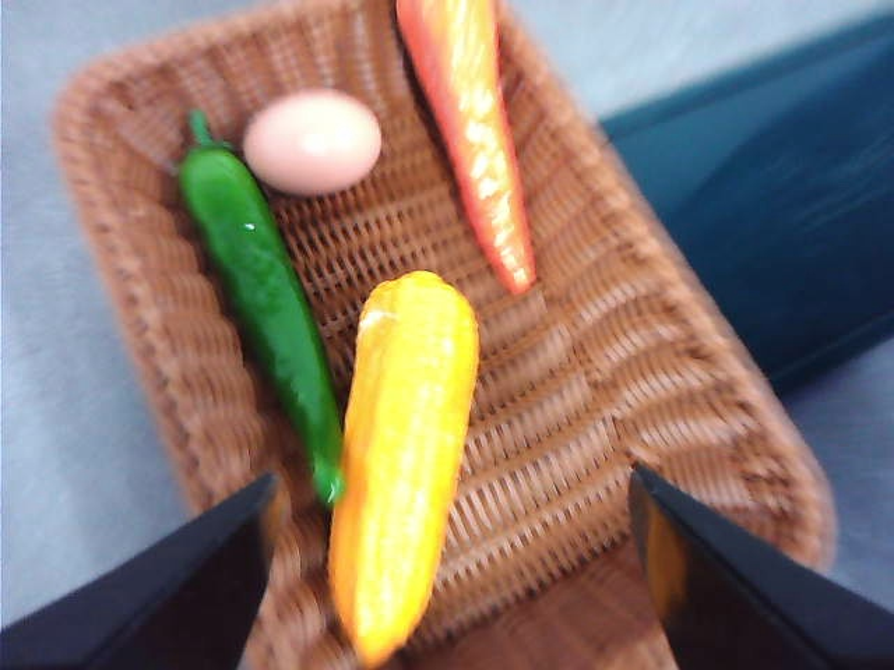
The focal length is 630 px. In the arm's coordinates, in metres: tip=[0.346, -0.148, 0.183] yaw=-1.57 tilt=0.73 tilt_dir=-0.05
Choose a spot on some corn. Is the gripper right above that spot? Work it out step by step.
Corn: at (404, 455)
Going straight down, the gripper lands at: (447, 533)
Gap right in the picture ≈ -0.016 m
Gap up in the picture ≈ 0.025 m
Picture right, in the arm's axes = (cos(yaw), sin(yaw)) = (cos(-1.57), sin(-1.57)) = (0.001, -1.000)
Picture up, in the arm's axes = (-sin(yaw), cos(yaw)) = (1.000, 0.001)
Move = gap right * picture right + gap up * picture up = -0.016 * (0.001, -1.000) + 0.025 * (1.000, 0.001) = (0.025, 0.016) m
New position = tip + move = (0.346, -0.148) + (0.025, 0.016) = (0.371, -0.132) m
Length of the move = sqrt(0.025^2 + 0.016^2) = 0.030 m
Lined up (within 0.02 m)? 0.030 >= 0.02, so no
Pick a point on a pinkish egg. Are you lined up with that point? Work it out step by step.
Pinkish egg: at (312, 141)
Going straight down, the gripper lands at: (447, 533)
Gap right in the picture ≈ -0.058 m
Gap up in the picture ≈ 0.158 m
Picture right, in the arm's axes = (cos(yaw), sin(yaw)) = (cos(-1.57), sin(-1.57)) = (0.001, -1.000)
Picture up, in the arm's axes = (-sin(yaw), cos(yaw)) = (1.000, 0.001)
Move = gap right * picture right + gap up * picture up = -0.058 * (0.001, -1.000) + 0.158 * (1.000, 0.001) = (0.158, 0.058) m
New position = tip + move = (0.346, -0.148) + (0.158, 0.058) = (0.504, -0.090) m
Length of the move = sqrt(0.158^2 + 0.058^2) = 0.168 m
Lined up (within 0.02 m)? 0.168 >= 0.02, so no
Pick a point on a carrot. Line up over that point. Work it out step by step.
Carrot: at (475, 141)
Going straight down, the gripper lands at: (447, 533)
Gap right in the picture ≈ 0.011 m
Gap up in the picture ≈ 0.159 m
Picture right, in the arm's axes = (cos(yaw), sin(yaw)) = (cos(-1.57), sin(-1.57)) = (0.001, -1.000)
Picture up, in the arm's axes = (-sin(yaw), cos(yaw)) = (1.000, 0.001)
Move = gap right * picture right + gap up * picture up = 0.011 * (0.001, -1.000) + 0.159 * (1.000, 0.001) = (0.159, -0.011) m
New position = tip + move = (0.346, -0.148) + (0.159, -0.011) = (0.505, -0.159) m
Length of the move = sqrt(0.159^2 + (-0.011)^2) = 0.159 m
Already lined up (within 0.02 m)? 0.159 >= 0.02, so no
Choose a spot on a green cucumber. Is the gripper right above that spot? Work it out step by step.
Green cucumber: at (264, 292)
Going straight down, the gripper lands at: (447, 533)
Gap right in the picture ≈ -0.075 m
Gap up in the picture ≈ 0.094 m
Picture right, in the arm's axes = (cos(yaw), sin(yaw)) = (cos(-1.57), sin(-1.57)) = (0.001, -1.000)
Picture up, in the arm's axes = (-sin(yaw), cos(yaw)) = (1.000, 0.001)
Move = gap right * picture right + gap up * picture up = -0.075 * (0.001, -1.000) + 0.094 * (1.000, 0.001) = (0.094, 0.075) m
New position = tip + move = (0.346, -0.148) + (0.094, 0.075) = (0.440, -0.073) m
Length of the move = sqrt(0.094^2 + 0.075^2) = 0.120 m
Lined up (within 0.02 m)? 0.120 >= 0.02, so no
